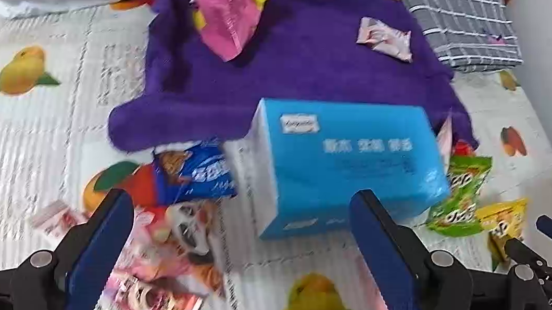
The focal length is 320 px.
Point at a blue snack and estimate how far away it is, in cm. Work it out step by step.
Pixel: (196, 172)
Edge pixels: (155, 177), (228, 168)
Size in pixels = √((228 − 155)² + (177 − 168)²) = 74 px
True size ≈ 5.5 cm
Distance = focal length × true size ÷ size in pixels = 320 × 5.5 ÷ 74 = 23.8 cm
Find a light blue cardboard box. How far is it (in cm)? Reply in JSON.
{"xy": [314, 154], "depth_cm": 20.8}
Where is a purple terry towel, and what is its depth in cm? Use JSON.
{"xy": [303, 50], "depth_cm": 35.1}
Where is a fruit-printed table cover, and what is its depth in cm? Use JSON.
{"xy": [13, 140], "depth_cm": 22.9}
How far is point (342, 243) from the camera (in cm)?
23.2
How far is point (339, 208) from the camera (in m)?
0.19
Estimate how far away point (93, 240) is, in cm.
7.9
